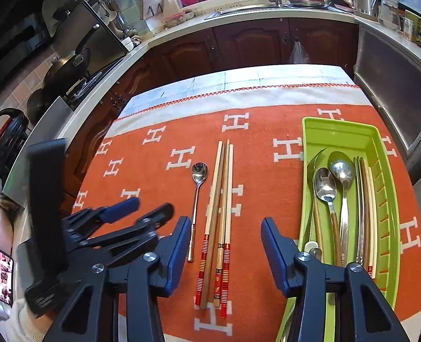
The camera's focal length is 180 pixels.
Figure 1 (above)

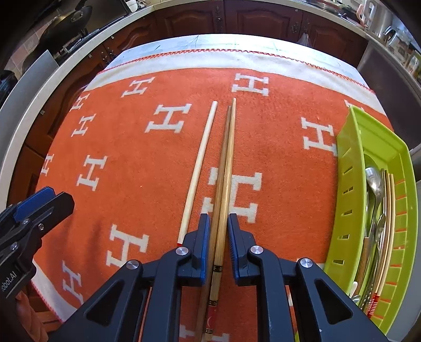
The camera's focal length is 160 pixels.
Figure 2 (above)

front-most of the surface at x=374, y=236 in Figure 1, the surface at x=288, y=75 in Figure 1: the surface at x=374, y=236 in Figure 1
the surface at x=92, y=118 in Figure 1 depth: 21.5 inches
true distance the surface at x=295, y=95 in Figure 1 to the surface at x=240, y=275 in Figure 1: 14.0 inches
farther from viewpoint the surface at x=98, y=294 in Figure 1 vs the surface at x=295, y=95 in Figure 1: the surface at x=295, y=95 in Figure 1
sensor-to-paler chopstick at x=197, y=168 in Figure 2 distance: 6.1 inches
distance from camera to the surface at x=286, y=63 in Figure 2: 8.7 inches
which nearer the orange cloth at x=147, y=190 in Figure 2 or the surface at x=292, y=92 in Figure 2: the orange cloth at x=147, y=190 in Figure 2
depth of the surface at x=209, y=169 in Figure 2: 6.1 inches
